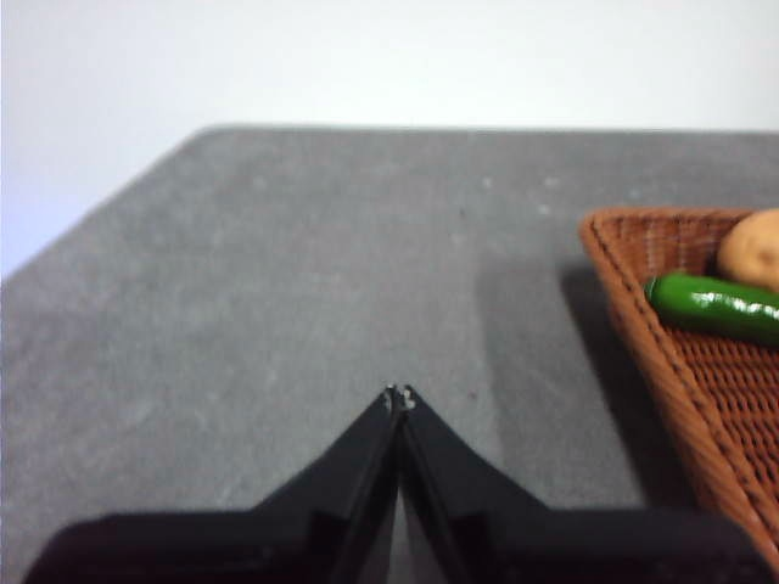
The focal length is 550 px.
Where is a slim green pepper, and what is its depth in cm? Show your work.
Pixel: (696, 303)
Endpoints: (708, 331), (719, 279)
Size in the image = sqrt((719 - 708)**2 + (331 - 279)**2) = 53 px
Real size ~ 3.2 cm
Depth = focal length * real size / size in the image = 550 * 3.2 / 53 = 33.2 cm
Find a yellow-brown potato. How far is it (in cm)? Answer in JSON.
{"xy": [747, 258], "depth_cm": 32.7}
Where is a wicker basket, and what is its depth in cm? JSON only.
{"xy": [715, 383], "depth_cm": 30.4}
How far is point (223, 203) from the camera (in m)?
0.539
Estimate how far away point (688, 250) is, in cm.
37.4
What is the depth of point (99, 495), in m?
0.255
